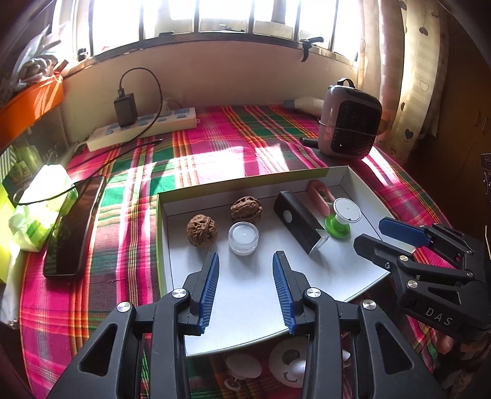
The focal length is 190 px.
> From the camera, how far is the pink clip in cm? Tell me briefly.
I'd estimate 21.0 centimetres.
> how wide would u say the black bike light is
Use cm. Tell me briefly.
I'd say 2.9 centimetres.
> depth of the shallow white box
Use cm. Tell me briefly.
About 16.0 centimetres from the camera.
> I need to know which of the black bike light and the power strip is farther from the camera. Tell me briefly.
It's the power strip.
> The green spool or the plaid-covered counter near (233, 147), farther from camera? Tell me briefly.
The plaid-covered counter, by depth.
